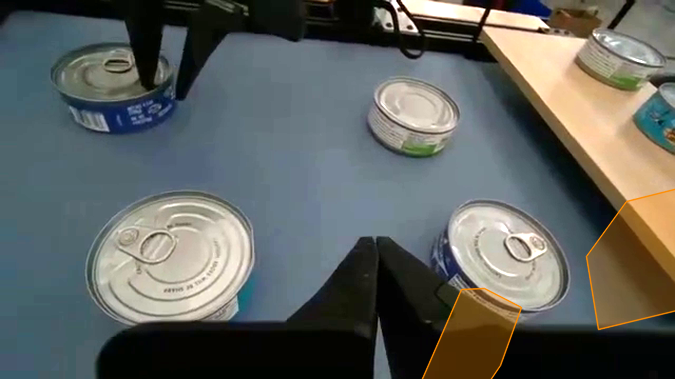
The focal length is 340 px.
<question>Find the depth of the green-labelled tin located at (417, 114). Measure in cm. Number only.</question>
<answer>31.5</answer>
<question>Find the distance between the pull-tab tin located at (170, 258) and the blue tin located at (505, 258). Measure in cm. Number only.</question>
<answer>21.0</answer>
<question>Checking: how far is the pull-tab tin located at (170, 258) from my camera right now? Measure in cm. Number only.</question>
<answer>18.8</answer>
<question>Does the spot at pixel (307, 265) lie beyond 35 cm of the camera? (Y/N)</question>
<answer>N.</answer>
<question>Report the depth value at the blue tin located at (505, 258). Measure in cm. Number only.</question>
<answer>23.0</answer>
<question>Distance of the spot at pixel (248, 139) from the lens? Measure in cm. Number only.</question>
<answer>30.0</answer>
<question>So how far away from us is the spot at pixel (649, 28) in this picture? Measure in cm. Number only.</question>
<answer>339.8</answer>
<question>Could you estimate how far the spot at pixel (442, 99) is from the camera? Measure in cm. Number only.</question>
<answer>33.7</answer>
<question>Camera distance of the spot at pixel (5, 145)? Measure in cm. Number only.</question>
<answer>24.9</answer>
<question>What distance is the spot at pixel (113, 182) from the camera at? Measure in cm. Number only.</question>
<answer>24.7</answer>
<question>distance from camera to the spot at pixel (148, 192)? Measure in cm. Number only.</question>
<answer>24.7</answer>
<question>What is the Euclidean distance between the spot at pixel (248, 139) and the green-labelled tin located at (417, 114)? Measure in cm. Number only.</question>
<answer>15.4</answer>
